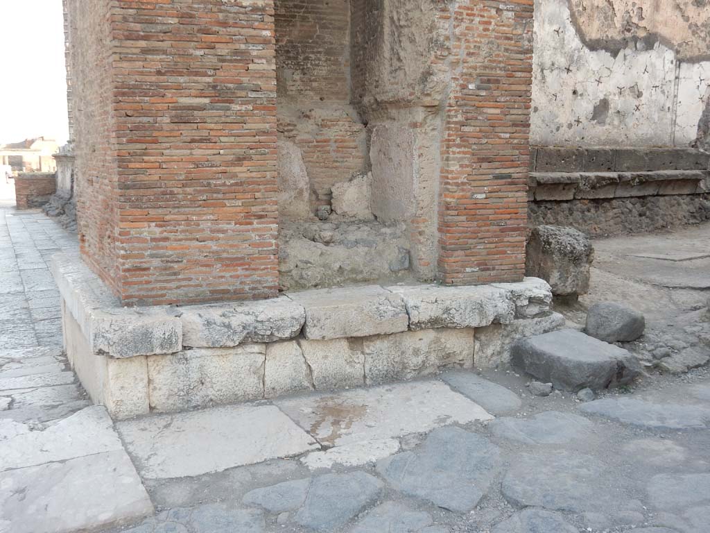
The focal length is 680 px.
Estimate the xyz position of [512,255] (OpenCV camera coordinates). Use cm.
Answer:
(129, -9, 555)

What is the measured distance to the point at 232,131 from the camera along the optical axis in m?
4.59

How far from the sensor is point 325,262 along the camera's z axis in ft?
18.1

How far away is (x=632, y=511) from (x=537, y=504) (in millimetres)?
447

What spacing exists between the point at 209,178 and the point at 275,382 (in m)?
1.47

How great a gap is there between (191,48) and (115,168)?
36.2 inches

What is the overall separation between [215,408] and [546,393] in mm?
2289

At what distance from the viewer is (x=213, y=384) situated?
4504mm

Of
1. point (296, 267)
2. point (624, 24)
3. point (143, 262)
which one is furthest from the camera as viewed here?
point (624, 24)

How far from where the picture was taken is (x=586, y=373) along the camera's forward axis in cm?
472

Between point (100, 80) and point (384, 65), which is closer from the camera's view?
point (100, 80)

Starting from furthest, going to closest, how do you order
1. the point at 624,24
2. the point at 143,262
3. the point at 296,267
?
the point at 624,24 > the point at 296,267 > the point at 143,262

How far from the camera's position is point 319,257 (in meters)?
5.50

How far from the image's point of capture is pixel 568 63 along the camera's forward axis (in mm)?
9773

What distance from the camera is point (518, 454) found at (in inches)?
154

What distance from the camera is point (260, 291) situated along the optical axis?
4.82 metres

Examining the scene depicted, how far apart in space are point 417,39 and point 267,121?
150cm

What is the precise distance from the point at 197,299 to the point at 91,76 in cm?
197

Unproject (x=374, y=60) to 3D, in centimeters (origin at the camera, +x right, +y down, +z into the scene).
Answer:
(17, -181, 595)

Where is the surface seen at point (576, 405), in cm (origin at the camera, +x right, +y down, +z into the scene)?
(150, 94, 460)

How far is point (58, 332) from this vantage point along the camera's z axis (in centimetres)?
706

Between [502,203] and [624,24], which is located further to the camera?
[624,24]

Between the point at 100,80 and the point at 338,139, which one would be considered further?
the point at 338,139
